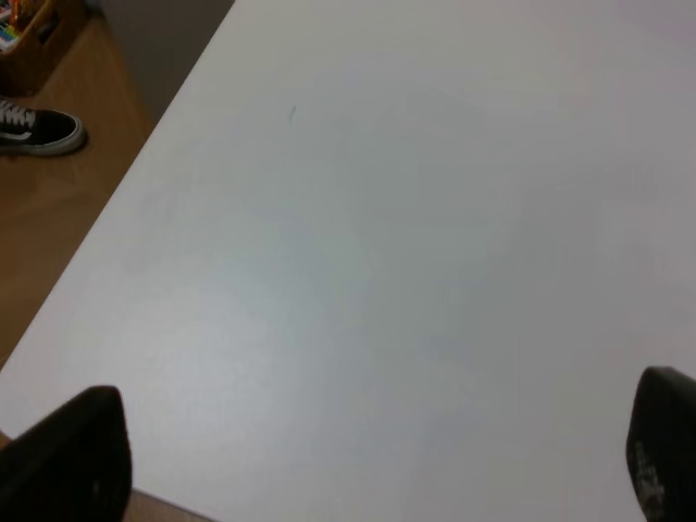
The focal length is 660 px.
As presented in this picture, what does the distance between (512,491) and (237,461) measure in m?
0.138

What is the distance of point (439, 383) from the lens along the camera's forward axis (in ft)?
1.175

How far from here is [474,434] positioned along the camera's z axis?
34.5 centimetres

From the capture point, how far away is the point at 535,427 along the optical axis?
0.348 m

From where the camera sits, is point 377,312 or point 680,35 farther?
point 680,35

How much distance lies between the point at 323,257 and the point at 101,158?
115.8 centimetres

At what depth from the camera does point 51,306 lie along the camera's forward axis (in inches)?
14.89

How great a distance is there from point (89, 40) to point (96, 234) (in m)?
1.368

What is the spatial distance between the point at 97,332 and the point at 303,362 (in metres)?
0.116

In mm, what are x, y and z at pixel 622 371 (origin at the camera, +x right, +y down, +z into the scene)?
(150, 62, 364)

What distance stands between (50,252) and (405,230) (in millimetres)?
1082

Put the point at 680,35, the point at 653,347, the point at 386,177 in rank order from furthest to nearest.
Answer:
the point at 680,35 > the point at 386,177 > the point at 653,347

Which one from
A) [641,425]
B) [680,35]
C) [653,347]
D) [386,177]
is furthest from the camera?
[680,35]

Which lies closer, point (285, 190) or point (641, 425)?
point (641, 425)

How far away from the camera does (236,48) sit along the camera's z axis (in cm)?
47.7

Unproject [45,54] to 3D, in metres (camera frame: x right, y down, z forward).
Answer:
(-0.689, -0.464, 1.527)

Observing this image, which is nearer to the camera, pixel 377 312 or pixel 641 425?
pixel 641 425

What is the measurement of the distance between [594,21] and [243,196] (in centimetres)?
29.5

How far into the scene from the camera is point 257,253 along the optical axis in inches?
15.56

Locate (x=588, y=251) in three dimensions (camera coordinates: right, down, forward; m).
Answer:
(0.146, -0.004, 0.400)

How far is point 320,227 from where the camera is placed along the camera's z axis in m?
0.405

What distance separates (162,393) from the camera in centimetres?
35.3

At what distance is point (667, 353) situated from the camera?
370 millimetres
